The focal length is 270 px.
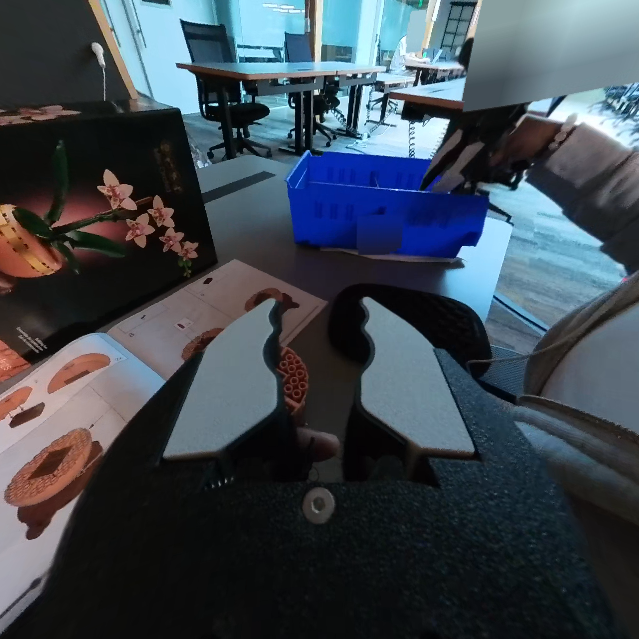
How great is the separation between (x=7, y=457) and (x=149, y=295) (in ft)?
0.637

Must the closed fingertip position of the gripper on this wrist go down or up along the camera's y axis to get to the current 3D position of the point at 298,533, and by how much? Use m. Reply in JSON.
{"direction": "down", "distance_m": 0.046}

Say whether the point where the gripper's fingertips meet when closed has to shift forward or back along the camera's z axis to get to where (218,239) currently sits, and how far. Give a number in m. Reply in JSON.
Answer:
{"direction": "forward", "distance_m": 0.321}

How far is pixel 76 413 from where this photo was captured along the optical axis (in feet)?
0.765

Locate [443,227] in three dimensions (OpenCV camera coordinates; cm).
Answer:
(18.3, -13.6, 39.6)

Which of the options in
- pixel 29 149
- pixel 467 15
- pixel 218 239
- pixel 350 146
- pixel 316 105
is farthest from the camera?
pixel 467 15

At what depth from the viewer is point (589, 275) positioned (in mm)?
1695

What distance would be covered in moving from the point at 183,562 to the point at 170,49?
5.733 m

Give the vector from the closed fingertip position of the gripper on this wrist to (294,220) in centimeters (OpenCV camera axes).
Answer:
(-3.9, -14.7, 27.7)

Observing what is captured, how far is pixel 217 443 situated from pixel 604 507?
0.216 meters

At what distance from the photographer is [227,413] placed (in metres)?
0.072

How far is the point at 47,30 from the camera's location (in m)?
0.272

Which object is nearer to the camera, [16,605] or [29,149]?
[16,605]

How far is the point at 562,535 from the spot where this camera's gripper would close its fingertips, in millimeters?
116

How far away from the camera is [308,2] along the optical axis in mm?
3308

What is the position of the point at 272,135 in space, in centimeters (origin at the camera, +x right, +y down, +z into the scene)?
(-63.9, -251.7, 366.3)

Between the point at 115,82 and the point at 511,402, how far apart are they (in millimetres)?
636

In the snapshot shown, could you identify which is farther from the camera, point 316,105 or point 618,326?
point 316,105

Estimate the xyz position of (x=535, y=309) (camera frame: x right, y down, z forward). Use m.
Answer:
(1.164, -0.053, 1.441)

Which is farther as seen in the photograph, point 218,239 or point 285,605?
point 218,239

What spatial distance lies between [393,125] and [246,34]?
2.495m

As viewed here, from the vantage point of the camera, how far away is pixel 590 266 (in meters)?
1.773

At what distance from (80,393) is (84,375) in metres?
0.018

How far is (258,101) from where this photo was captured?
456.4cm

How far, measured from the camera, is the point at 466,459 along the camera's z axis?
0.200 feet

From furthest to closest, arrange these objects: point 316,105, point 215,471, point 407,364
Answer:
point 316,105, point 407,364, point 215,471

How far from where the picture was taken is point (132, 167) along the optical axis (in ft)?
0.872
